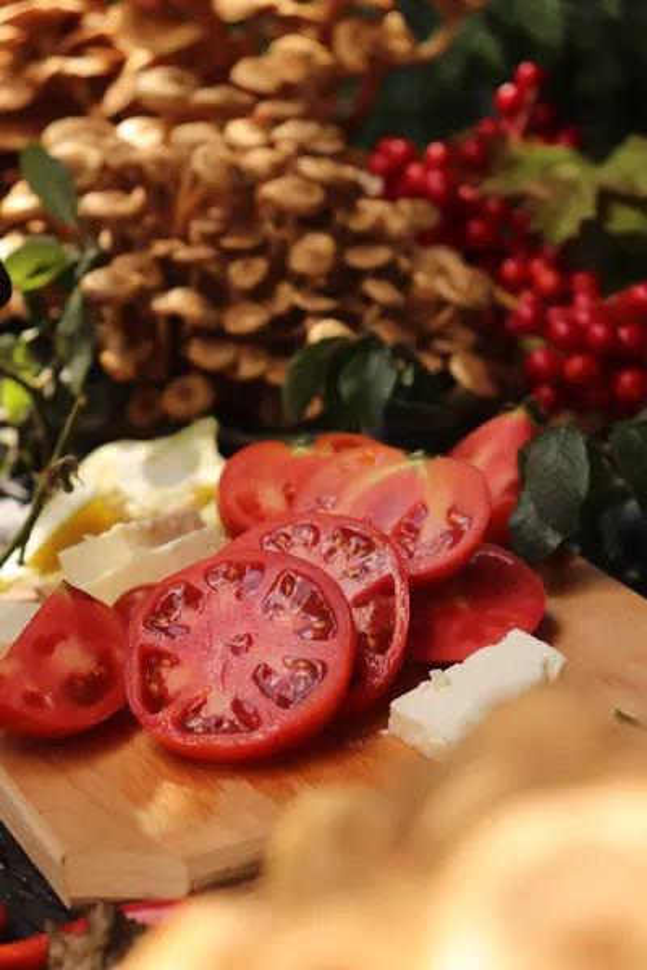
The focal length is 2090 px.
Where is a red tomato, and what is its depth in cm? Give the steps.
Location: (240, 655)
Edges: (131, 707), (346, 603)
Apparent size = sqrt((346 - 131)**2 + (707 - 603)**2) = 239 px
True size ~ 7.6 cm
Distance from the camera = focal length * true size / apparent size = 2090 * 7.6 / 239 = 66.5 cm
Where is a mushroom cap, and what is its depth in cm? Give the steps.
Location: (185, 306)
Edges: (154, 298), (217, 316)
Apparent size = sqrt((217 - 154)**2 + (316 - 298)**2) = 66 px
True size ~ 2.7 cm
Distance from the camera = focal length * true size / apparent size = 2090 * 2.7 / 66 = 85.5 cm
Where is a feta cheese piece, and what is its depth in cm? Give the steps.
Location: (471, 691)
Edges: (395, 736), (552, 647)
Apparent size = sqrt((552 - 395)**2 + (736 - 647)**2) = 180 px
True size ~ 5.8 cm
Distance from the camera = focal length * true size / apparent size = 2090 * 5.8 / 180 = 67.3 cm
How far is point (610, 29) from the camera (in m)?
1.08
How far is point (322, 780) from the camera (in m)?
0.66
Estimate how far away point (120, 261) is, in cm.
86.0
